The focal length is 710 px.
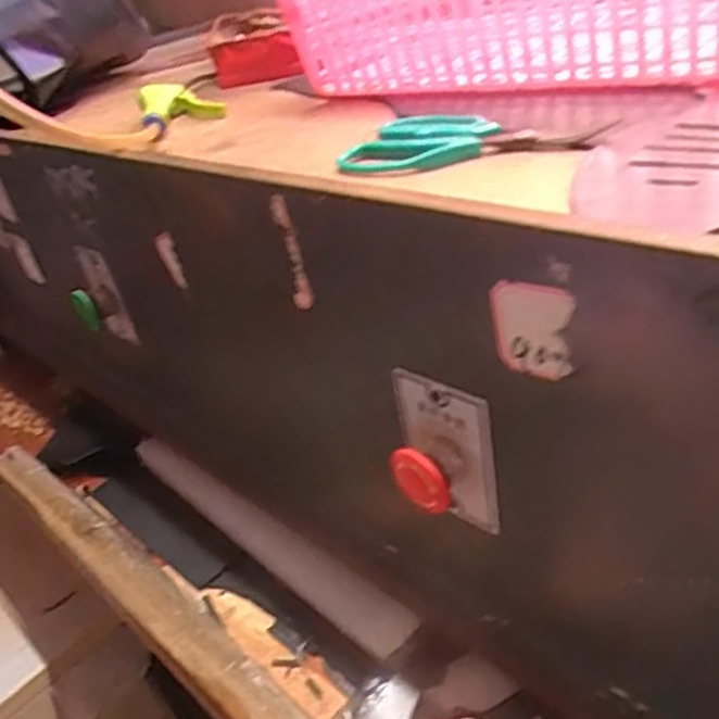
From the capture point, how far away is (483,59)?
509mm

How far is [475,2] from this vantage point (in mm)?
475

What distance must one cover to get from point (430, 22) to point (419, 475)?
13.04 inches

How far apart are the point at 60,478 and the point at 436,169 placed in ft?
1.780

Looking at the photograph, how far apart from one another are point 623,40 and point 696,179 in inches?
6.92

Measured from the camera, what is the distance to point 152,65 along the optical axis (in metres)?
1.095

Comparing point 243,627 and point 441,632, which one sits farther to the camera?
point 243,627

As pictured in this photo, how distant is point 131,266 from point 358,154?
0.256 meters

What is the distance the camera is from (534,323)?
0.300 metres

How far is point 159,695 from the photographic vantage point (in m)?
0.876

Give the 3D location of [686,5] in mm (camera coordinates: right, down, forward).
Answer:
(190, -205, 413)

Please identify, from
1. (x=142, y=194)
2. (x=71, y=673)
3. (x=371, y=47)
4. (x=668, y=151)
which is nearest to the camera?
(x=668, y=151)

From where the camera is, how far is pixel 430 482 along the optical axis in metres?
0.366

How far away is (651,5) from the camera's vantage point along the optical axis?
1.389 feet

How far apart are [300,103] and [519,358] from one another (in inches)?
15.68

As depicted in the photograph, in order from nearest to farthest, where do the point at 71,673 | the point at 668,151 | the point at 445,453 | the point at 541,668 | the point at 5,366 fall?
1. the point at 668,151
2. the point at 445,453
3. the point at 541,668
4. the point at 71,673
5. the point at 5,366

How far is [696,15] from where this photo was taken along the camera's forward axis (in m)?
0.415

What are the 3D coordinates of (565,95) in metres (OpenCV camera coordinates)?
(0.138, -0.177, 0.476)

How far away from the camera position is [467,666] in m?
0.451

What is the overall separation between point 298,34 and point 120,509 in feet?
1.576

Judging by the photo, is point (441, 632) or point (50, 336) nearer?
point (441, 632)

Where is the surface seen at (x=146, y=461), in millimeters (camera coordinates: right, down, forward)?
(-214, 102, 715)
